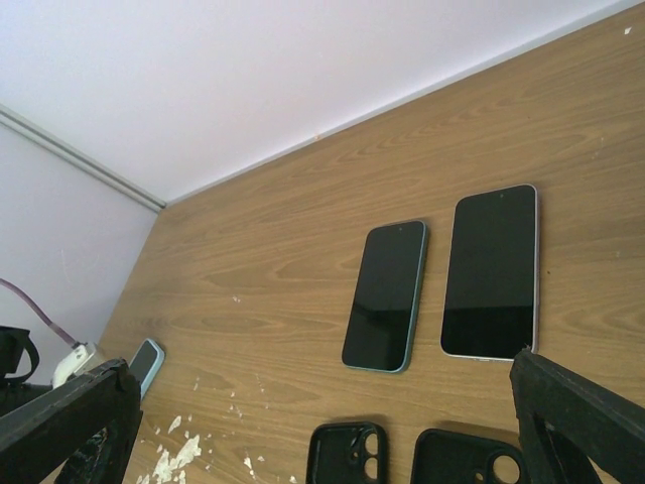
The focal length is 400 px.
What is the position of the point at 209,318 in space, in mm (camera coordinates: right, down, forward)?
(-168, 109, 576)

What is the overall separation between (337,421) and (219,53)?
0.488 m

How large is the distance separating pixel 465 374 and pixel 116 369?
10.51 inches

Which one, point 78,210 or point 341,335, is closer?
point 341,335

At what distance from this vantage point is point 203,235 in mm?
728

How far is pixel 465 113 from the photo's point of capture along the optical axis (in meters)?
0.427

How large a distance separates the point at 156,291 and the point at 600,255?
0.702m

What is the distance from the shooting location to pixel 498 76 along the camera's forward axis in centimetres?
42.1

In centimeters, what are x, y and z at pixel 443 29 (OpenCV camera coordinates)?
(13.5, -24.1, 44.1)

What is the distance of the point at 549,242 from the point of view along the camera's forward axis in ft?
0.984

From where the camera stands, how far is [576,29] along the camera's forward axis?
382 millimetres

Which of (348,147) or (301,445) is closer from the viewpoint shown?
(301,445)

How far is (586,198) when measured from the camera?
29.8 cm

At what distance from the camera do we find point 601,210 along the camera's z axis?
0.286 meters

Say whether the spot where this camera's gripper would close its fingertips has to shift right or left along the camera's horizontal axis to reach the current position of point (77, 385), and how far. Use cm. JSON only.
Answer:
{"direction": "left", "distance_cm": 5.0}

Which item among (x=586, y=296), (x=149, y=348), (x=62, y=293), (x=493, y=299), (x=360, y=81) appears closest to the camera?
(x=586, y=296)

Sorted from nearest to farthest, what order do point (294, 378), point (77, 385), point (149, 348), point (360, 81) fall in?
point (77, 385) → point (294, 378) → point (360, 81) → point (149, 348)

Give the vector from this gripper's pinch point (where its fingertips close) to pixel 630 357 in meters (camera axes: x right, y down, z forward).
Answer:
(0.184, 0.036, 0.140)

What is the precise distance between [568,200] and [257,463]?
1.206 feet

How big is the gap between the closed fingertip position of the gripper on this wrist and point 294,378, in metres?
0.331

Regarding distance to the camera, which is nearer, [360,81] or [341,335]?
[341,335]

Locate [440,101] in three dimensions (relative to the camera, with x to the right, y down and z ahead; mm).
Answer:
(138, -168, 464)

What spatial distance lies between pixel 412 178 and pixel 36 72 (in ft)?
2.182

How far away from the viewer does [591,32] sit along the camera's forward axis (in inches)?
14.50

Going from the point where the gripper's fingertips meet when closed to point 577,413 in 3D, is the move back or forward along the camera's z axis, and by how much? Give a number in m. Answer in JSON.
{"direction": "back", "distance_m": 0.025}

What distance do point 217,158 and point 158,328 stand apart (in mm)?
333

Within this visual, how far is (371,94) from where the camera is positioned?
0.546 meters
